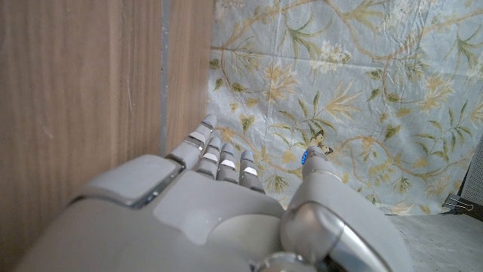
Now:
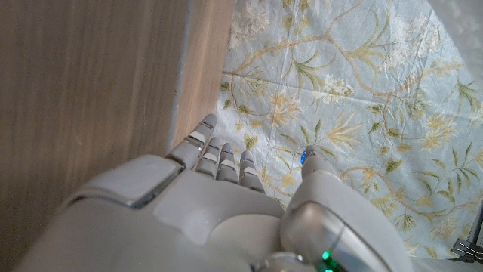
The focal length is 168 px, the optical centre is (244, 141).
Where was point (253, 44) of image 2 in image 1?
[242, 12]
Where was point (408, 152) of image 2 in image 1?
[407, 116]
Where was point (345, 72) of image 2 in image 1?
[342, 36]
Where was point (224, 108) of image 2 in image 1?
[216, 88]
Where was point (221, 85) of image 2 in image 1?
[210, 63]
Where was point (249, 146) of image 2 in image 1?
[246, 127]
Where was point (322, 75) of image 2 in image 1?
[319, 42]
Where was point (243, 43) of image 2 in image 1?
[230, 12]
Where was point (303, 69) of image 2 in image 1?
[298, 36]
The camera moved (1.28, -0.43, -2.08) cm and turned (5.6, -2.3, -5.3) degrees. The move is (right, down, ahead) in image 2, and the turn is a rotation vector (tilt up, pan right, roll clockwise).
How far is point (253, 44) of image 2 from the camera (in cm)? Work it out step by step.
Match in image 1: (242, 12)
Lens distortion: small, but non-square pixels can throw off triangulation
Depth ≈ 47.2 cm
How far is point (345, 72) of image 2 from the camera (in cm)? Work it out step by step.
Match in image 1: (342, 36)
Lens distortion: small, but non-square pixels can throw off triangulation
Depth ≈ 45.3 cm
